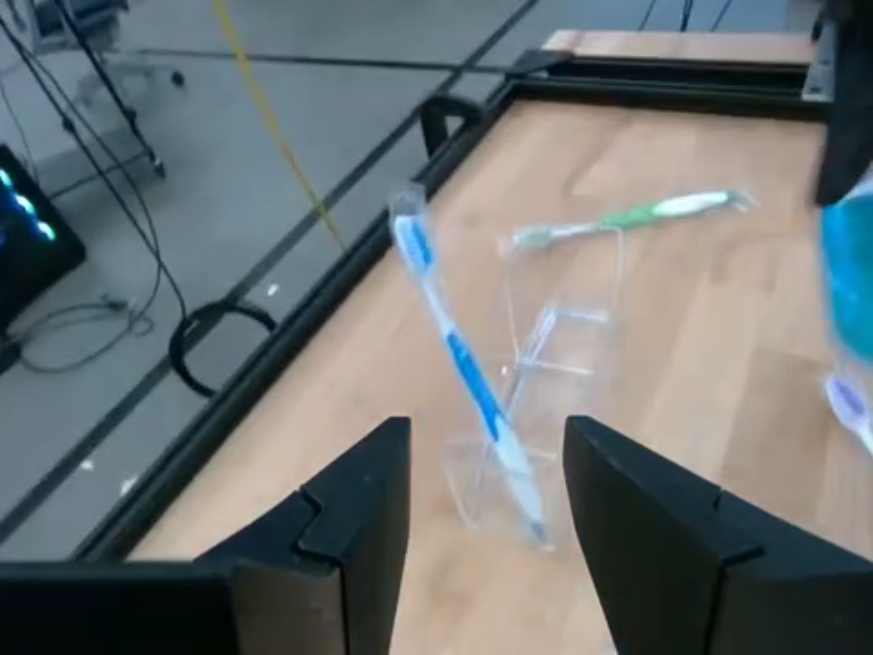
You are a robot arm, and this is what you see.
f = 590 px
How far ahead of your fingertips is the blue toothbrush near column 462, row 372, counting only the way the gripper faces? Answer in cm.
17.9 centimetres or so.
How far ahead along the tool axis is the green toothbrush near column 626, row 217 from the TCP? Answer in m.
0.388 metres forward.
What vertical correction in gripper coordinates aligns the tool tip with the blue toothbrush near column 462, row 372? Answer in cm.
It's 6.6 centimetres down.
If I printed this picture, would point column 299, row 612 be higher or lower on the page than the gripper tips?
Point column 299, row 612 is lower in the picture.
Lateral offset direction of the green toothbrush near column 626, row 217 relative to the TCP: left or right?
The answer is right.
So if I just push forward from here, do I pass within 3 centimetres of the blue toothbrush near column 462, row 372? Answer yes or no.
No.
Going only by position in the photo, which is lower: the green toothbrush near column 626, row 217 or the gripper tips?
The gripper tips are lower in the photo.
